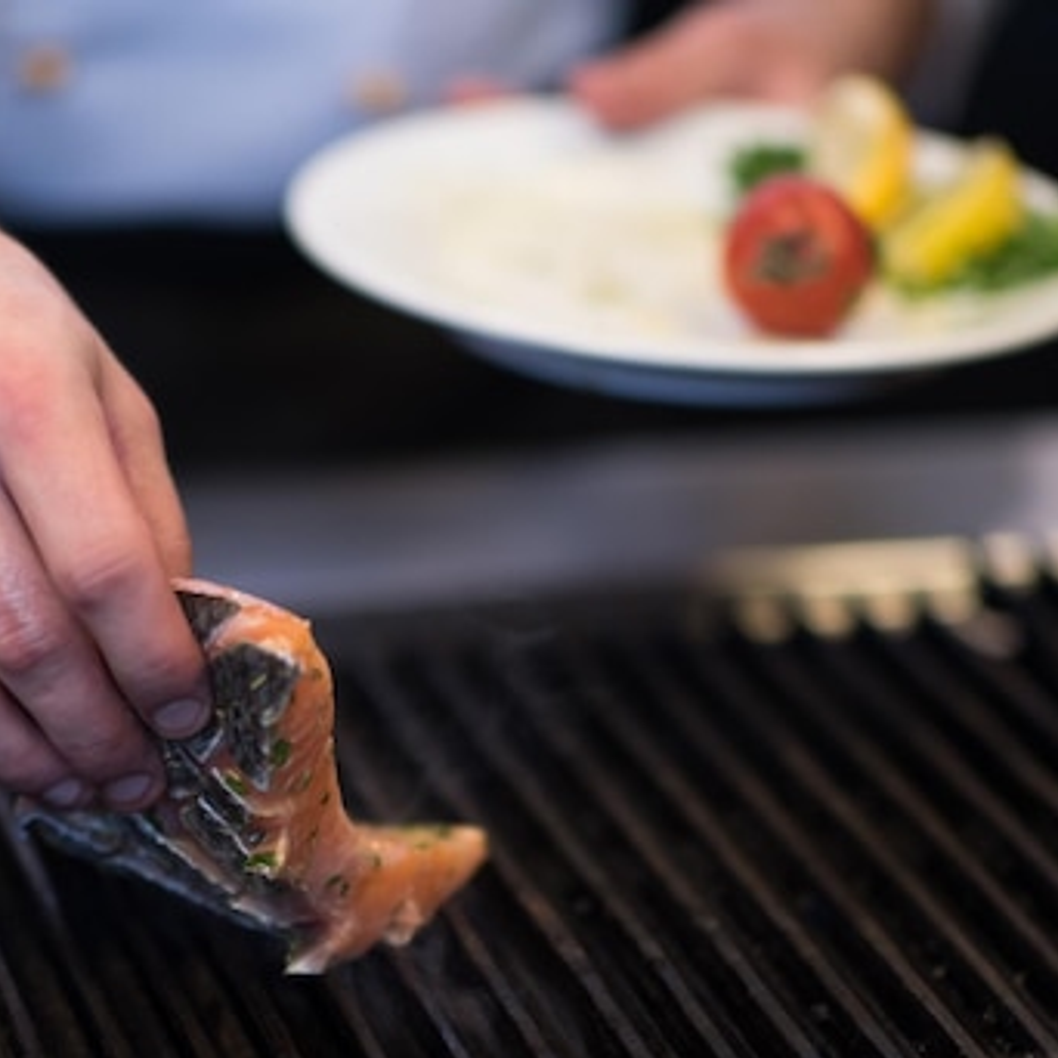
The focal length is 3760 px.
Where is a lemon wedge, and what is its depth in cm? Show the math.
Location: (861, 146)
Endpoints: (846, 75), (880, 227)
Apparent size = sqrt((880 - 846)**2 + (227 - 75)**2) = 156 px
Physical size ~ 5.4 cm
Depth = focal length * physical size / apparent size = 3760 * 5.4 / 156 = 130.2 cm
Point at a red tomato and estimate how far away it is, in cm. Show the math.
Location: (796, 258)
Endpoints: (784, 177), (808, 335)
Apparent size = sqrt((808 - 784)**2 + (335 - 177)**2) = 160 px
Physical size ~ 5.3 cm
Depth = focal length * physical size / apparent size = 3760 * 5.3 / 160 = 124.5 cm
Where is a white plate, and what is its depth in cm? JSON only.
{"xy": [626, 255], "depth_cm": 131.1}
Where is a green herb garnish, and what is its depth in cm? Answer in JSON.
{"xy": [1028, 255], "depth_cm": 126.7}
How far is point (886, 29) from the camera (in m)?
1.458
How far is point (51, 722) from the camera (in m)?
0.955
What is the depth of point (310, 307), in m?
1.379
